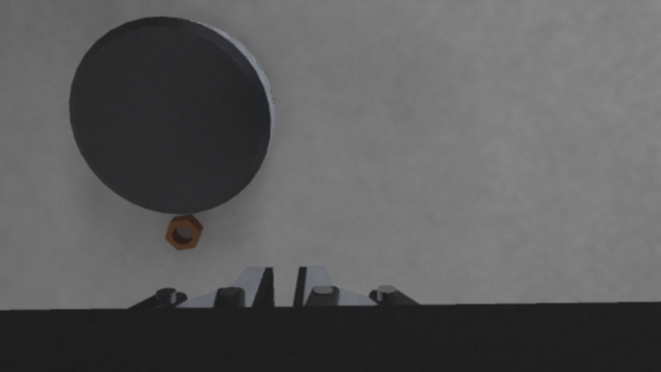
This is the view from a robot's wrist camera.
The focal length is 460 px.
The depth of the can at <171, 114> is 192 millimetres.
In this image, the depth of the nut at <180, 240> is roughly 241 millimetres.
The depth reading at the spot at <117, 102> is 189 millimetres.
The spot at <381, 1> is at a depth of 216 millimetres.
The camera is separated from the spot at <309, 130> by 232 millimetres.
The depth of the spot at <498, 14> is 220 millimetres.
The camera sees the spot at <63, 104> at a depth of 223 millimetres.
